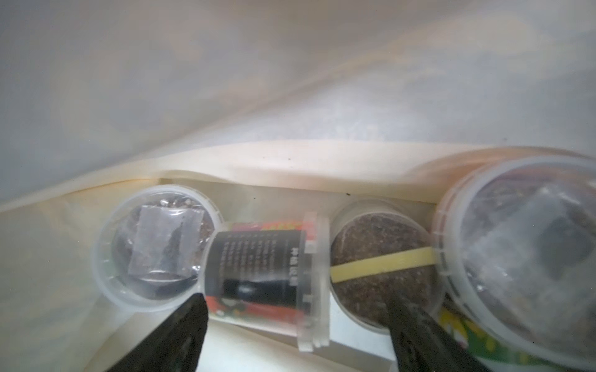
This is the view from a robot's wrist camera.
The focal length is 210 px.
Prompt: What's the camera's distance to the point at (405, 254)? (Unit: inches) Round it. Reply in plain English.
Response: The point at (405, 254) sits 4 in from the camera.

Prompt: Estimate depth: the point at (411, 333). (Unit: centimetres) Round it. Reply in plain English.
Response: Seen from the camera, the point at (411, 333) lies at a depth of 8 cm.

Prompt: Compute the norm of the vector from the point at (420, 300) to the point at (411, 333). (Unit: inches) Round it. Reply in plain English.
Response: Taking depth into account, the point at (420, 300) and the point at (411, 333) are 1 in apart.

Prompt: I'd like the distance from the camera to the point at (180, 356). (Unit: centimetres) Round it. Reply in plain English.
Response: The camera sees the point at (180, 356) at a depth of 8 cm.

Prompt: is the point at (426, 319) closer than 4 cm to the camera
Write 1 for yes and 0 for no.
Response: 0

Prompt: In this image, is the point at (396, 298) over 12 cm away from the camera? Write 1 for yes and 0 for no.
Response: 0

